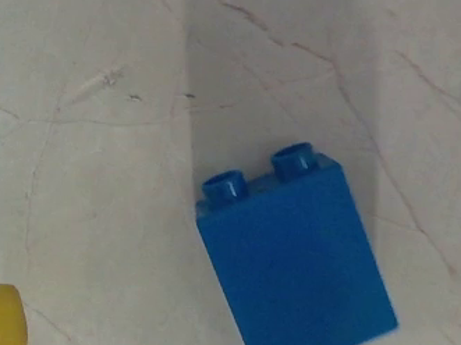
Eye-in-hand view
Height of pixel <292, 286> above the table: 1.5 cm
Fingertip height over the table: 3.3 cm
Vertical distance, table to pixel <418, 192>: 0.0 cm
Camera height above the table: 12.2 cm
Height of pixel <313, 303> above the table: 1.5 cm
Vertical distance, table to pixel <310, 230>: 1.5 cm
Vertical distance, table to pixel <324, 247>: 1.5 cm
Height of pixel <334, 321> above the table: 1.5 cm
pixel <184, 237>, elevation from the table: 0.0 cm
